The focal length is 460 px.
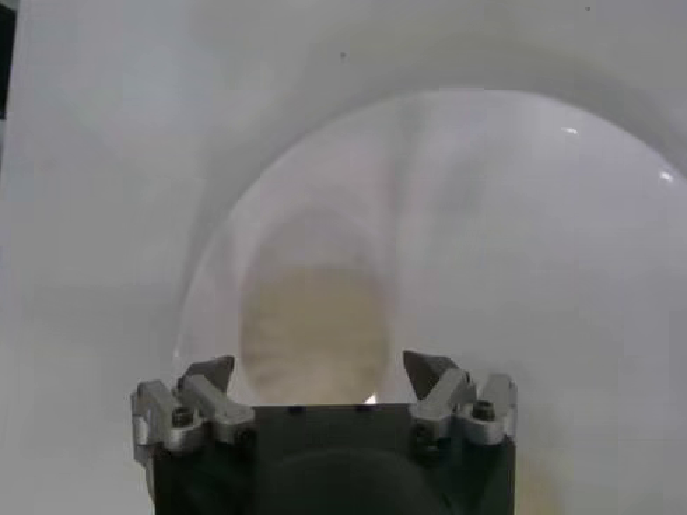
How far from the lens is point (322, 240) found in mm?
263

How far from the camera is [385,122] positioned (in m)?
0.255

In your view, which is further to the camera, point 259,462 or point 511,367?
point 511,367

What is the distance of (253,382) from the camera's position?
0.840 feet

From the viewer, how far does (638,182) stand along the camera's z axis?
267 mm

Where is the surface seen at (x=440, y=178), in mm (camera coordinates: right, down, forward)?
(54, -45, 267)

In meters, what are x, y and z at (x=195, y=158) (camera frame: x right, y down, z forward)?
(-0.090, -0.059, 0.272)

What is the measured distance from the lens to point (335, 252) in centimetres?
26.5

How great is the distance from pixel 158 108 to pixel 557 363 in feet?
0.920

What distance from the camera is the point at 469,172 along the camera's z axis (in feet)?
0.877

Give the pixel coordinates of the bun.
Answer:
[318,329]

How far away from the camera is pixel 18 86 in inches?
10.55

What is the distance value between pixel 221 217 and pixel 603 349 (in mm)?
235

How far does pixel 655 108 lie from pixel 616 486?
0.735ft

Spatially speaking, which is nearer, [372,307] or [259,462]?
[259,462]

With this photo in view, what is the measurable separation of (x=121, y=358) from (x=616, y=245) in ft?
0.964

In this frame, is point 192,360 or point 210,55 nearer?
point 192,360

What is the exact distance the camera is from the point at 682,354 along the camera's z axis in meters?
0.272
